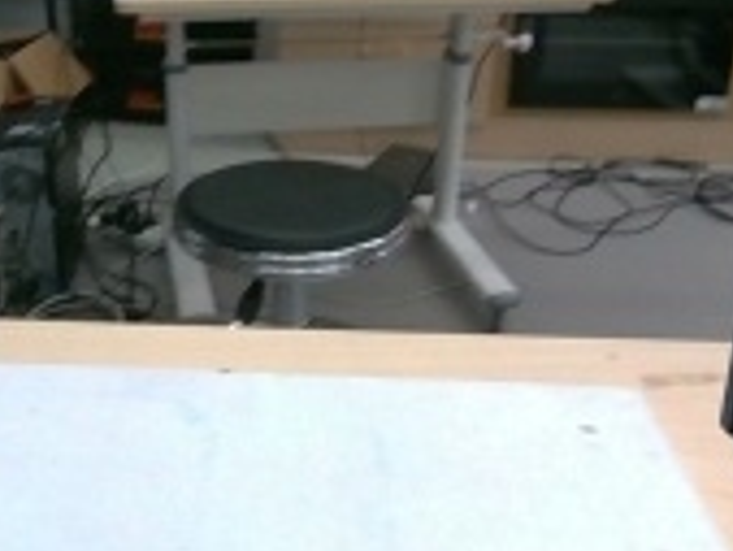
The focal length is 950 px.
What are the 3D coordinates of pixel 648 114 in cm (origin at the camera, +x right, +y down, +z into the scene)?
(78.5, -45.6, 276.1)

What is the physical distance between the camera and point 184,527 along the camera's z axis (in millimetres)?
357

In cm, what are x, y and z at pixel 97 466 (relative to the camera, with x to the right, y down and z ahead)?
(-11.2, 8.0, 38.5)

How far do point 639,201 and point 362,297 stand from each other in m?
0.94

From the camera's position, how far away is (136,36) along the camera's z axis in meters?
2.84

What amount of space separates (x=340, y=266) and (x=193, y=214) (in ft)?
0.70

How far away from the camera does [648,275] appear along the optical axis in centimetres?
215.8

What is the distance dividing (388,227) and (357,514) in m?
0.88

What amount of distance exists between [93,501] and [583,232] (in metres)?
2.10

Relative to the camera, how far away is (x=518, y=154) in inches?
109.52

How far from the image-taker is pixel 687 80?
278.5cm

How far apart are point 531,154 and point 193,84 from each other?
120.2 cm

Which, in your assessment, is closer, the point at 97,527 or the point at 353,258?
the point at 97,527

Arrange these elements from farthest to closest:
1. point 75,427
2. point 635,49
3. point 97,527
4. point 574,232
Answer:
point 635,49 → point 574,232 → point 75,427 → point 97,527

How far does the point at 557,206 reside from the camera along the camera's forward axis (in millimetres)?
2503

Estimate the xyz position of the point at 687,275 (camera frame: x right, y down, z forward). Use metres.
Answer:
(0.688, -0.002, 2.152)

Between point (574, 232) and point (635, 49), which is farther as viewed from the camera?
point (635, 49)

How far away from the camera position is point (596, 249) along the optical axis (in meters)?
2.26

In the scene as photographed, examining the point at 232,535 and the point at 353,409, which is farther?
the point at 353,409

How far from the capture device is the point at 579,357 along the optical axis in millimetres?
532

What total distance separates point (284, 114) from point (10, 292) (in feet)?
2.22

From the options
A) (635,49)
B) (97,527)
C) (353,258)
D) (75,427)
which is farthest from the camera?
(635,49)

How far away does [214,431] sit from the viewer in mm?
412
